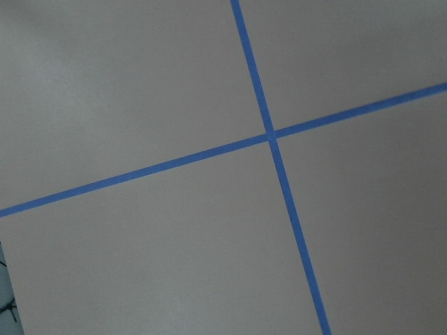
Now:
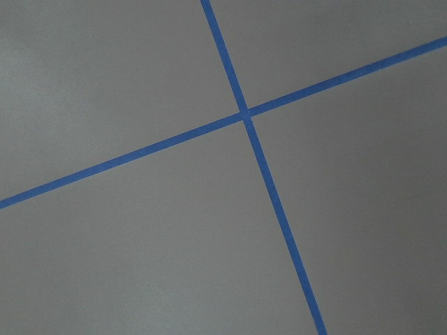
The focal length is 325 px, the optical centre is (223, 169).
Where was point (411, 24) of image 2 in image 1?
[443, 59]
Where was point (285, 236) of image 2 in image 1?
[301, 258]
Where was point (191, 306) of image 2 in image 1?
[205, 316]
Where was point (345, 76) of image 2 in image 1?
[373, 105]
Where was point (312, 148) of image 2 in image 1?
[335, 173]
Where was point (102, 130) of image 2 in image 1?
[133, 141]
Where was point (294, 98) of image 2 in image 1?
[320, 124]
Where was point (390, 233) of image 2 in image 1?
[408, 264]
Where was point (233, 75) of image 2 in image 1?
[262, 96]
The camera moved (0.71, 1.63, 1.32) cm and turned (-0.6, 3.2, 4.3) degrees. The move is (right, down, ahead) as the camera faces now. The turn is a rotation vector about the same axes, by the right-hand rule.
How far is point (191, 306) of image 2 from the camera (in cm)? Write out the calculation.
Match in image 1: (205, 316)
Lens distortion: small
Corrected for the turn = (205, 316) rotated by (0.6, -3.2, -4.3) degrees = (198, 314)
Disparity in y = 314 − 306 = 8 px, too small to triangulate
Estimated depth ≈ 38.8 cm
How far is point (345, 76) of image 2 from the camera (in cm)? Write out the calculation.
Match in image 1: (373, 105)
Lens distortion: small
Corrected for the turn = (373, 105) rotated by (0.6, -3.2, -4.3) degrees = (347, 93)
Disparity in y = 93 − 76 = 17 px
Pixels from centre = 93 − 169 = -76 px
Depth = (focal length × move down − pixels from centre × move ahead) ÷ disparity = (325 × 1.63 − (-76) × 1.32) ÷ 17 = (529.75 − (-100.32)) ÷ 17 = 630.07 ÷ 17 = 37.1 cm
